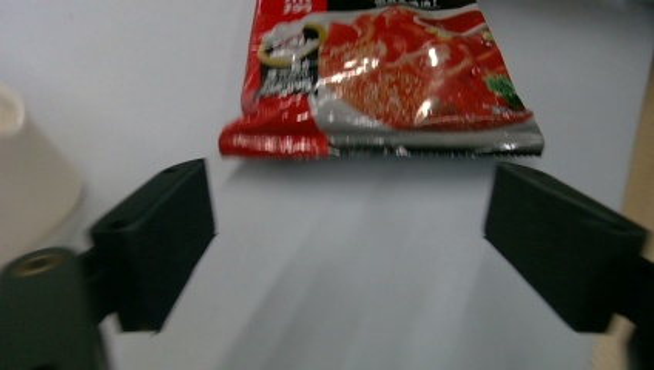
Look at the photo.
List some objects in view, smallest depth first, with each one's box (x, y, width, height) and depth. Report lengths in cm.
1. white cup: [0, 83, 82, 184]; 13.4 cm
2. red food packet: [219, 0, 324, 159]; 17.4 cm

